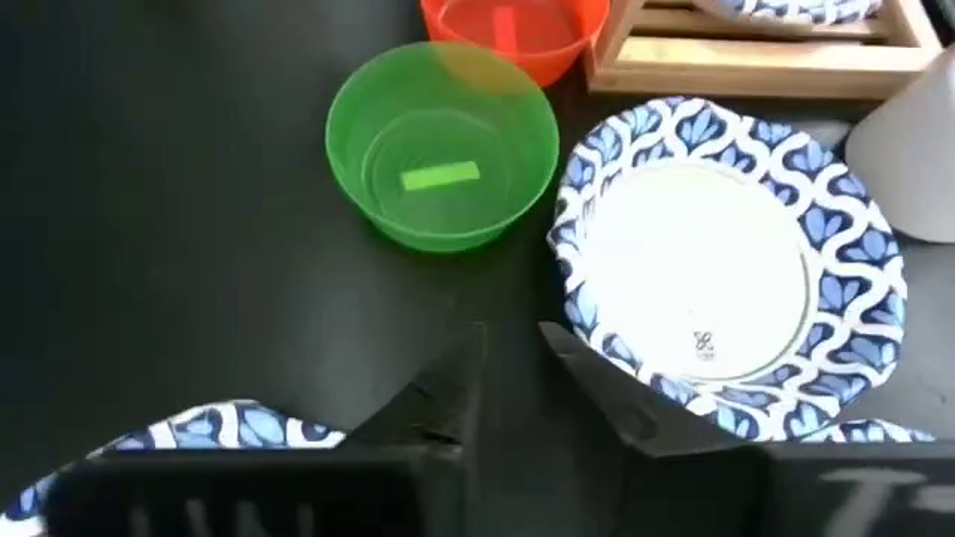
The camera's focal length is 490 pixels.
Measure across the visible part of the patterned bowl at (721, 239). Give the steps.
Physical span ≈ 17.7 cm
Opposite edges: (568, 168), (896, 357)
Span in the image = √((896 - 568)² + (357 - 168)²) = 379 px
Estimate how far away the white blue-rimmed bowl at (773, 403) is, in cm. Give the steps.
Physical span ≈ 17.7 cm
Opposite edges: (568, 168), (897, 358)
Span in the image = √((897 - 568)² + (358 - 168)²) = 380 px
Depth = focal length · physical span / span in the image = 490 · 17.7 / 380 = 22.8 cm
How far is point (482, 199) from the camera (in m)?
0.284
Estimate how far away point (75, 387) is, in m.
0.239
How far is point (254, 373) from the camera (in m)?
0.246
